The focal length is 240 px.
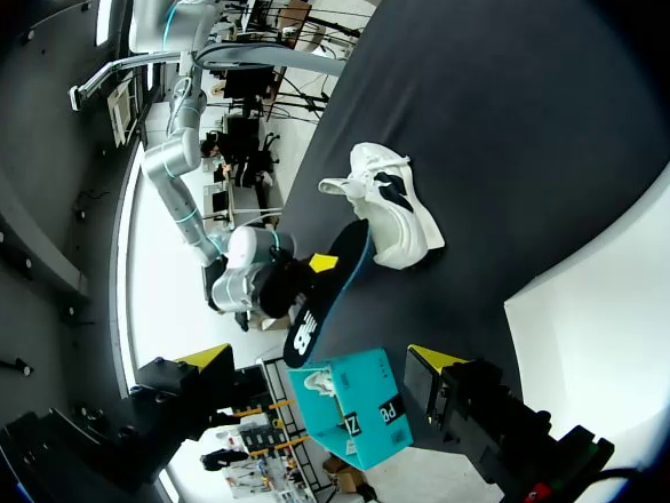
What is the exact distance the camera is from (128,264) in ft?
8.771

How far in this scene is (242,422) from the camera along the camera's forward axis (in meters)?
2.359

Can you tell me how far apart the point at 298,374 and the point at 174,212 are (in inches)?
27.76

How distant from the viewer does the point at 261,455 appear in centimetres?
197.2

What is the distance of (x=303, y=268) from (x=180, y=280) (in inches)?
133.65

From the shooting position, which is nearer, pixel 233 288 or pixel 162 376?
pixel 162 376

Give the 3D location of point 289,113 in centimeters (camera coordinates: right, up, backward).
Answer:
(-58.4, 187.5, -285.5)

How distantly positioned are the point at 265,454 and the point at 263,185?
413.5cm

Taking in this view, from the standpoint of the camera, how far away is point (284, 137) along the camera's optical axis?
121.74 inches

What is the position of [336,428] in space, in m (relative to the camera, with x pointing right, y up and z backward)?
(0.017, -0.660, -0.730)

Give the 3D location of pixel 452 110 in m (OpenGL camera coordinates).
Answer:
(0.201, 0.238, -0.322)

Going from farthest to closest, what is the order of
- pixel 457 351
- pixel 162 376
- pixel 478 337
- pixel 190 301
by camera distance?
pixel 190 301
pixel 457 351
pixel 478 337
pixel 162 376

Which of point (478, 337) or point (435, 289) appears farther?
point (435, 289)

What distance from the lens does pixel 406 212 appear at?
1.251 feet

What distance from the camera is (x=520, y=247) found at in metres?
0.265

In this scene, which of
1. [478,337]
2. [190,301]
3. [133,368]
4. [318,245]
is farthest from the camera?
[190,301]

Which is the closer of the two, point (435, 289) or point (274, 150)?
point (435, 289)

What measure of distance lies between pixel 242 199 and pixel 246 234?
373.4 centimetres

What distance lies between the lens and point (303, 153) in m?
2.611

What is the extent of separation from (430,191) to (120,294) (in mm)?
3488

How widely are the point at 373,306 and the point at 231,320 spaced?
3.057m

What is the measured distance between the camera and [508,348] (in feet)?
0.920

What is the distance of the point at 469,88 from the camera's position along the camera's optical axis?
28.0 centimetres
